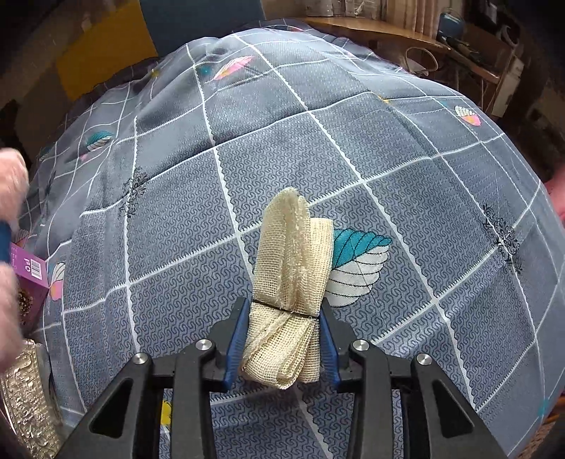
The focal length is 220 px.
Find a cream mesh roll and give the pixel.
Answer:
(293,254)

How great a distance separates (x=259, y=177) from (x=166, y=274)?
0.353 ft

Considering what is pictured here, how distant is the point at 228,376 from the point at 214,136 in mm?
215

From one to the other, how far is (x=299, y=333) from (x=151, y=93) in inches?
18.51

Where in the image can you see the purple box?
(30, 268)

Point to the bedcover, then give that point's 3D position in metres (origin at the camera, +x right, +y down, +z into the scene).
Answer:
[388,141], at (0.103, -0.100, 0.170)

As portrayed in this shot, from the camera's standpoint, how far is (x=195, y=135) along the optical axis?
0.201 m

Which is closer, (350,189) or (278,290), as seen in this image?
(278,290)

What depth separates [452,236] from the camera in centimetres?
13.2

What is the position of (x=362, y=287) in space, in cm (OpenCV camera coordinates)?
(5.2, 2.6, 12.9)

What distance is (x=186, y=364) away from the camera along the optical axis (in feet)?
0.204

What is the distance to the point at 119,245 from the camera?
0.164 m

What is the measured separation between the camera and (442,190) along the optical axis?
0.486 feet

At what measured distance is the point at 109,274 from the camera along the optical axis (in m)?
0.154

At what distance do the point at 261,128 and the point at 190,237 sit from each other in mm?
129

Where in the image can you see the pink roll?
(11, 184)

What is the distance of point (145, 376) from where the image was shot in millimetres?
54

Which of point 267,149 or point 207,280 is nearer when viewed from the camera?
point 207,280

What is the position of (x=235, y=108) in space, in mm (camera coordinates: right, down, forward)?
(-52, -159, 209)

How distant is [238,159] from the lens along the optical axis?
18.3 centimetres

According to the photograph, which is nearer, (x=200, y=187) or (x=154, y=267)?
(x=154, y=267)
